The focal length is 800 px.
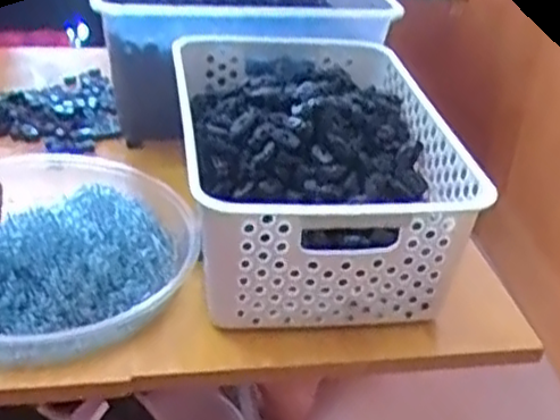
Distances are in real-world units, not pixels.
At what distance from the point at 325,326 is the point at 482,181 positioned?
0.486 ft

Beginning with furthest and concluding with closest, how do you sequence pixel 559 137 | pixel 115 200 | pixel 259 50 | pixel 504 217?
pixel 504 217
pixel 559 137
pixel 259 50
pixel 115 200

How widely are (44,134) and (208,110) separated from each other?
18.6 cm

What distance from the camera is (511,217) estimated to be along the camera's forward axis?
55.50 inches

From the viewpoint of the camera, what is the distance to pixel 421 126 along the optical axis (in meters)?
0.643

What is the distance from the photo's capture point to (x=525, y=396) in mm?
1204

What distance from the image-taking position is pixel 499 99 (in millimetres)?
1686

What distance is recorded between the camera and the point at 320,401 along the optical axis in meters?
1.173

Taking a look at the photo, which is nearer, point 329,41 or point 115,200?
point 115,200

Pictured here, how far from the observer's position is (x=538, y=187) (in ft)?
4.353

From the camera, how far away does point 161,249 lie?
0.589 m

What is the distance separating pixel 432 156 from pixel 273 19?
21.6 cm

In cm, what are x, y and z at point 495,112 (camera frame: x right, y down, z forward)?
(46.0, -20.7, 169.8)

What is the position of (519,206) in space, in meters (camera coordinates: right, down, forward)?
(0.413, -0.007, 1.370)

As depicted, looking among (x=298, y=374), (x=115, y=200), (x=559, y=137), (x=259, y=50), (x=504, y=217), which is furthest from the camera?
(x=504, y=217)

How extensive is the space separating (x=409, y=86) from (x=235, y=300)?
260 millimetres

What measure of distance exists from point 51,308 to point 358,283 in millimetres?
202

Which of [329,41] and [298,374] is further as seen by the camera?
[298,374]

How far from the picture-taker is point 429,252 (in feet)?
1.761

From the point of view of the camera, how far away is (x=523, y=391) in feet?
3.956

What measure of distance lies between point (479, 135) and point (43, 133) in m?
1.159

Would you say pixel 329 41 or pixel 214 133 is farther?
pixel 329 41

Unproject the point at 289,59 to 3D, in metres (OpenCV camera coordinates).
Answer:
(0.009, -0.141, 0.750)
